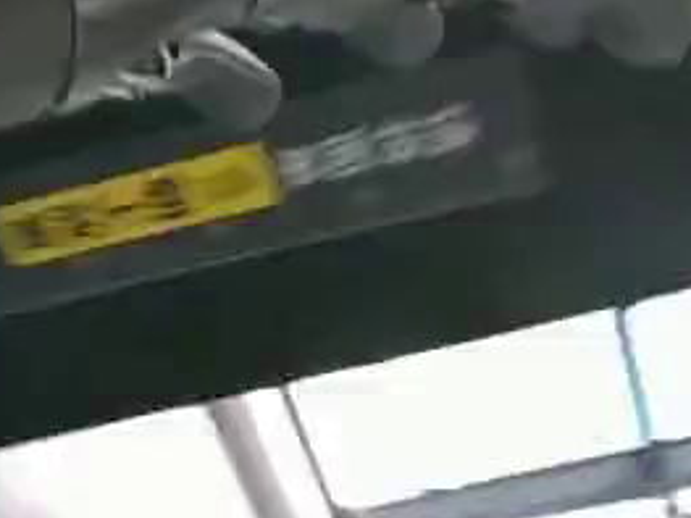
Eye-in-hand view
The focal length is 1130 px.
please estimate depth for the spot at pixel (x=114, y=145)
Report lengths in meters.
The depth is 0.368 m.

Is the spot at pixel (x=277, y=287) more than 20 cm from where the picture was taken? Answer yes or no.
Yes.

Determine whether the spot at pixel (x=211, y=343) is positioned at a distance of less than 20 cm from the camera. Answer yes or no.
No.

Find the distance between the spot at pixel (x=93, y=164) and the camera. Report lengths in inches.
Depth: 14.6 in.

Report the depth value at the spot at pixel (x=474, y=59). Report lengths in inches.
Depth: 13.5 in.

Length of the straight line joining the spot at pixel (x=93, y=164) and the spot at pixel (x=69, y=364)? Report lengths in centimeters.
About 7.7 cm, straight-line.

